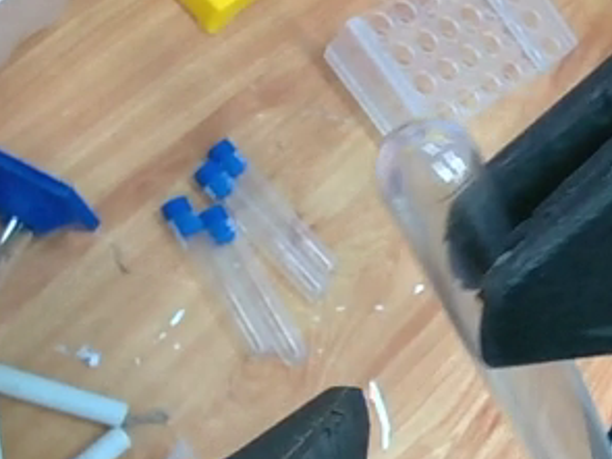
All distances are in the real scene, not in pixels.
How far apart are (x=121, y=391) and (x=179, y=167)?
111mm

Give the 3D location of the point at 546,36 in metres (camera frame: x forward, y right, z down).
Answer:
(0.569, 0.154, -0.125)

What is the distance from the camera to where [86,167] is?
44.0 centimetres

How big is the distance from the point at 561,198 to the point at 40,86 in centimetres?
37.7

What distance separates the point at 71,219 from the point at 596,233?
320 mm

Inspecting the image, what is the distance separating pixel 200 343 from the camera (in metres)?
0.429

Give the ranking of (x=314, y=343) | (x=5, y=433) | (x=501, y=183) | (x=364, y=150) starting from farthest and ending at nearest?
(x=364, y=150) > (x=314, y=343) > (x=5, y=433) > (x=501, y=183)

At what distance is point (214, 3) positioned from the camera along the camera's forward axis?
0.473 m

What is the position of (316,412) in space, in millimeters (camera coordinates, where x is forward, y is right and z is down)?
(134, 2, 27)

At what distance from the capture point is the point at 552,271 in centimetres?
10.1

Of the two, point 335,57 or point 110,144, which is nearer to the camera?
point 110,144

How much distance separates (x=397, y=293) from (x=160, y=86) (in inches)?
6.02

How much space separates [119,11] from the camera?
472mm

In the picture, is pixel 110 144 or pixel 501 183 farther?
pixel 110 144

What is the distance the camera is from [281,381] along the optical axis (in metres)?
0.435

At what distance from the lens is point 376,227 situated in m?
0.481

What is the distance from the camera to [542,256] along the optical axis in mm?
101

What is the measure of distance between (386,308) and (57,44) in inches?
7.73

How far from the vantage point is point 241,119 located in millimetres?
476

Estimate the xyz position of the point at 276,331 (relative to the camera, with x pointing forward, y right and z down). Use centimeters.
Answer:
(44.0, -1.2, 4.9)

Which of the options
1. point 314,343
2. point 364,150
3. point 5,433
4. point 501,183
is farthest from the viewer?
point 364,150

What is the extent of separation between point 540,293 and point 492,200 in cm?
1.5

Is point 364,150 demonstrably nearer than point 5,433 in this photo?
No
